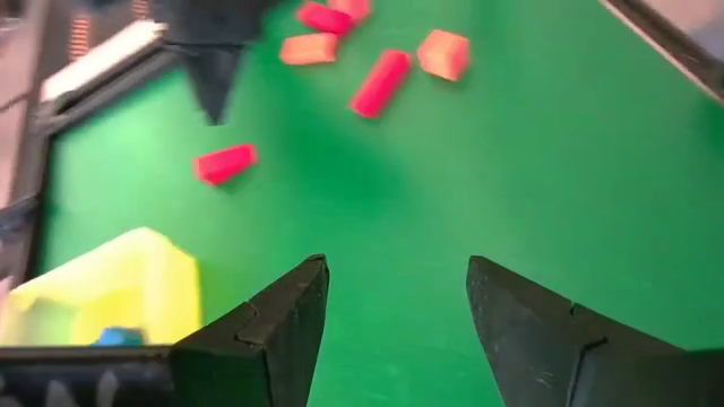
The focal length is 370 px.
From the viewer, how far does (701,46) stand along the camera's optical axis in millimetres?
295

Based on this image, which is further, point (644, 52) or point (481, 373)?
point (644, 52)

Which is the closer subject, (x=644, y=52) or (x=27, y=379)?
(x=27, y=379)

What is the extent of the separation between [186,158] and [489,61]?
1.210 ft

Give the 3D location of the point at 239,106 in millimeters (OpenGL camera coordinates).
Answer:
(-159, 126, -460)

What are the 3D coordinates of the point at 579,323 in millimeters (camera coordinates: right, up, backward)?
(38, -21, -65)

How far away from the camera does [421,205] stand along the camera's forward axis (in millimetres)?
326

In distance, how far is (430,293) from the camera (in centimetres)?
29.4

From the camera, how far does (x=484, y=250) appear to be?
0.293 metres

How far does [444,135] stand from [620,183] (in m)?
0.148

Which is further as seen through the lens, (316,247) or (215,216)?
(215,216)

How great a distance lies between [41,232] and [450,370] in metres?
0.563

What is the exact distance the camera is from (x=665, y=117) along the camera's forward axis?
28.6cm

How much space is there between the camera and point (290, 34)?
0.482 metres

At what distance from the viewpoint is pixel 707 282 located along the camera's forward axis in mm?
238

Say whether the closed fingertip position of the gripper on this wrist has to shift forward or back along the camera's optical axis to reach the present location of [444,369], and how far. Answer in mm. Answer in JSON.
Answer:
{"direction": "forward", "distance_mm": 160}

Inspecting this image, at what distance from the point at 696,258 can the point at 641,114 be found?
119 millimetres

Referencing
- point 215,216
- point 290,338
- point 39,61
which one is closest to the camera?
point 290,338

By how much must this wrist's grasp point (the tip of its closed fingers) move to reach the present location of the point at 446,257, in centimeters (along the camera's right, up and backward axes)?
(5.6, -2.2, -19.1)

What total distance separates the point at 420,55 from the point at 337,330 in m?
0.292

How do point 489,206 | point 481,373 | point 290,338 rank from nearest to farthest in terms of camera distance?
point 290,338 → point 481,373 → point 489,206

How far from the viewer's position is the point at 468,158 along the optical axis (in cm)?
32.8

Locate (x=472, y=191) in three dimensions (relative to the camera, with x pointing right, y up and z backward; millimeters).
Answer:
(92, 13, -315)

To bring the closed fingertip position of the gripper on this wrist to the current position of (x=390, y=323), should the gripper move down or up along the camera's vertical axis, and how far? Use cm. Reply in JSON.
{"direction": "down", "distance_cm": 7.5}

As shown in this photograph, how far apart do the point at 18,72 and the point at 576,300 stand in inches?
149.36

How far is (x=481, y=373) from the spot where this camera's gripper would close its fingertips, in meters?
0.196

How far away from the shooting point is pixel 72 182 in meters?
0.517
